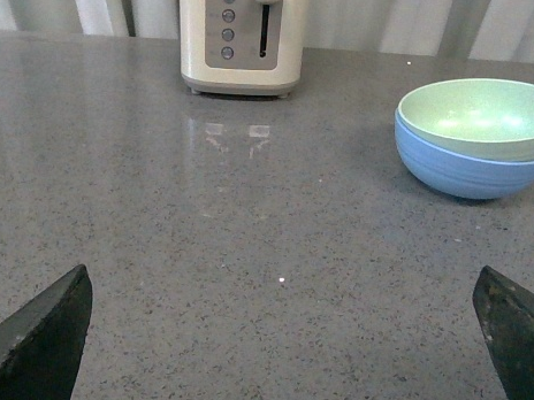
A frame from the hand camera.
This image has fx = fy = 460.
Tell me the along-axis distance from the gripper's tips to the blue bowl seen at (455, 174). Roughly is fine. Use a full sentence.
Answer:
Along the gripper's pointing direction, the blue bowl seen at (455, 174) lies ahead of the fingertips by 25 cm.
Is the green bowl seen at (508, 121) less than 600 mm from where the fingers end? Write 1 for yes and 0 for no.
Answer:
1
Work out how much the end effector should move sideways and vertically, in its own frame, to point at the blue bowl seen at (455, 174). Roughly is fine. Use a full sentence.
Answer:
The gripper should go 17 cm to the right and 11 cm down.
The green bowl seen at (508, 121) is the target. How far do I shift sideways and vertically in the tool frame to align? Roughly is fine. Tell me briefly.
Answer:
Shift 25 cm to the right and 9 cm down.
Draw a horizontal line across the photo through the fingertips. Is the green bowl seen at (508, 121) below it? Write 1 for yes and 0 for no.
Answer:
0.
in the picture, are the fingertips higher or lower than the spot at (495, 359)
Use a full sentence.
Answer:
In the picture, the fingertips appear higher than the spot at (495, 359).
